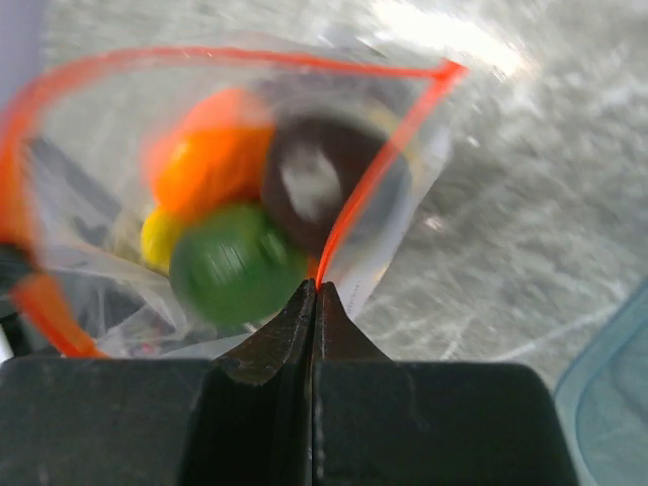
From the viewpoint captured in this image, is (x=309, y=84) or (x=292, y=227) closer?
(x=292, y=227)

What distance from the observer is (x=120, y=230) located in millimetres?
489

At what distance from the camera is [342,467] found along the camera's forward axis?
29 mm

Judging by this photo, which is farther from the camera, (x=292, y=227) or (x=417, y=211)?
(x=417, y=211)

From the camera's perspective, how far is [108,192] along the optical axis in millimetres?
486

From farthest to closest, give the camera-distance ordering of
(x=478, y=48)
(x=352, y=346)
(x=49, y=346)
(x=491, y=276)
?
(x=49, y=346) → (x=491, y=276) → (x=478, y=48) → (x=352, y=346)

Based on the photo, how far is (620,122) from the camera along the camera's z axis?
22.7cm

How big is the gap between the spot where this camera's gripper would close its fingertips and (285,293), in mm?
55

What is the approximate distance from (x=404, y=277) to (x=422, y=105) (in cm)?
13.1

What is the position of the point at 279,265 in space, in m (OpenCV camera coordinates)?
(-0.026, 0.012, 0.200)

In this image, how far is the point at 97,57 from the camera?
0.44m

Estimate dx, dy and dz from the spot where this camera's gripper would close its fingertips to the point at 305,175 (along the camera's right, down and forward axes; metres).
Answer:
(-0.007, -0.050, 0.043)

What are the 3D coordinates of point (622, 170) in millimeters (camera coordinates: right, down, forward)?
(171, -42, 232)

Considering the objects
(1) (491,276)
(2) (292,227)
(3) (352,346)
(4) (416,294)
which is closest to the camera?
(3) (352,346)

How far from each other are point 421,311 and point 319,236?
0.516ft

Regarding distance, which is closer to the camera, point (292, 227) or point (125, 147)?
point (292, 227)

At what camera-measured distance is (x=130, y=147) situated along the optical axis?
449mm

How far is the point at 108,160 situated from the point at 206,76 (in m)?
0.19

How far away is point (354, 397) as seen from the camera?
0.105 feet

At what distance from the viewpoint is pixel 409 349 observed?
331 millimetres

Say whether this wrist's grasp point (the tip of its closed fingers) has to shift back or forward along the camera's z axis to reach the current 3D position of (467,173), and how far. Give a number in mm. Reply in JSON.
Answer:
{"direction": "forward", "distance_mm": 127}

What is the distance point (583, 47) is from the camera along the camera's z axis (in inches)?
8.97

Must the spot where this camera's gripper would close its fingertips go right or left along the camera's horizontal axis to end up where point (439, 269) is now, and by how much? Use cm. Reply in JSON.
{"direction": "right", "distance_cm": 8.7}

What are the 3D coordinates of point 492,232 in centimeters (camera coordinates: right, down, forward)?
(11.2, -0.6, 27.7)

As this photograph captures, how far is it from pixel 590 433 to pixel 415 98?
0.27 meters

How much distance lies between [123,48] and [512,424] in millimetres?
503

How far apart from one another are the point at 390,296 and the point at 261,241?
6.26 inches
